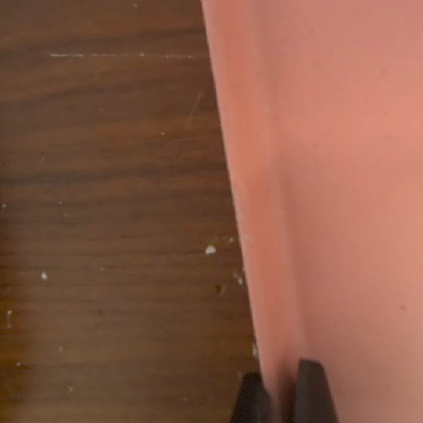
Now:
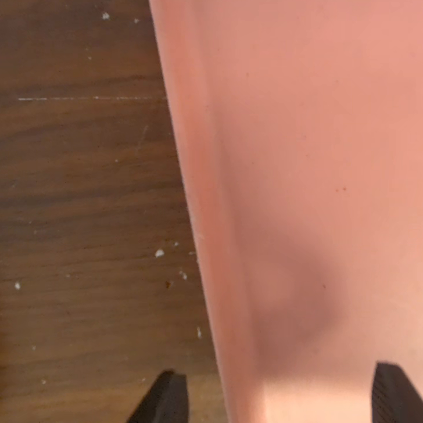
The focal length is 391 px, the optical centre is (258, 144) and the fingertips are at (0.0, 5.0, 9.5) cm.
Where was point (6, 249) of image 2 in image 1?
[32, 232]
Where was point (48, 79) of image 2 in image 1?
[86, 32]
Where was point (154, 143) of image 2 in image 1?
[209, 114]
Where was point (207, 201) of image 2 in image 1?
[257, 195]
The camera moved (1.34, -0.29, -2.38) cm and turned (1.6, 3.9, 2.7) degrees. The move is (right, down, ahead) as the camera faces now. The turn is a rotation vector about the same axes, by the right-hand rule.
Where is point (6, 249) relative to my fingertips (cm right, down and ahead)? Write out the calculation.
Same point in image 1: (32, 232)
Lens distortion: small, but non-square pixels can throw off triangulation
Estimated depth ≈ 13.1 cm
Right of the camera ≈ -8.5 cm
Down from the camera ≈ 3.3 cm
Offset = (right, down, depth) − fingertips = (-8.5, 3.3, 13.1) − (0.0, 5.0, 9.5) = (-8.5, -1.7, 3.6) cm
Between the fingers? no
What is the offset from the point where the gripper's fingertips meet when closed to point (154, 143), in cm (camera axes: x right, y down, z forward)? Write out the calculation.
Same point in image 1: (209, 114)
Lens distortion: small
Without the rotation = (209, 114) rotated by (-1.6, -3.9, -2.7) degrees = (181, 128)
Disparity in x = 181 − 154 = 27 px
Pixels from centre = 181 − 258 = -77 px
Depth = (focal length × move right − pixels from centre × move ahead) ÷ disparity = (391 × 1.34 − (-77) × (-2.38)) ÷ 27 = (523.94 − 183.26) ÷ 27 = 340.68 ÷ 27 = 12.6 cm
Right of the camera = (x − centre x) × depth ÷ focal length = (154 − 258) × 12.6 ÷ 391 = -3.4 cm
Down from the camera = (y − centre y) × depth ÷ focal length = (143 − 144) × 12.6 ÷ 391 = 0.0 cm
Offset = (right, down, depth) − fingertips = (-3.4, 0.0, 12.6) − (0.0, 5.0, 9.5) = (-3.4, -5.0, 3.1) cm
Between the fingers? no
